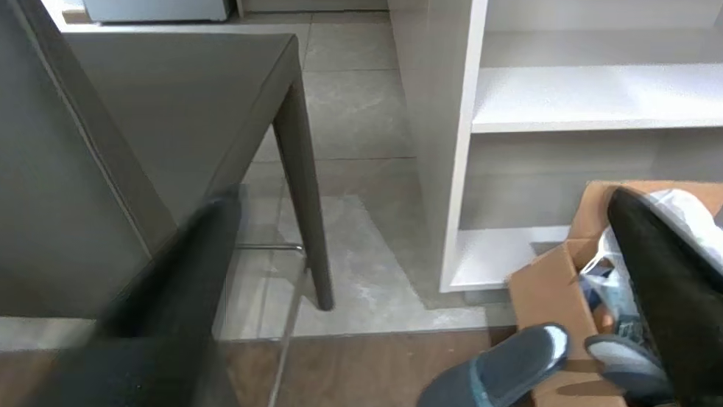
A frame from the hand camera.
### Along the viewing direction, how far away is the slipper at 491,383 in centimetres? No need to be exact.
67

### Work out how far the spot at 281,77 is from the camera's viewpoint. Measure in centimetres. No need to be exact.
54

### Is the spot at 352,14 at less than 290 cm from the camera?
Yes.

### Depth of the spot at 621,52 from the viewer in centimetres? No need to be exact.
77

### Let me know the depth of the spot at 375,114. Measure in centimetres. No need to be exact.
150

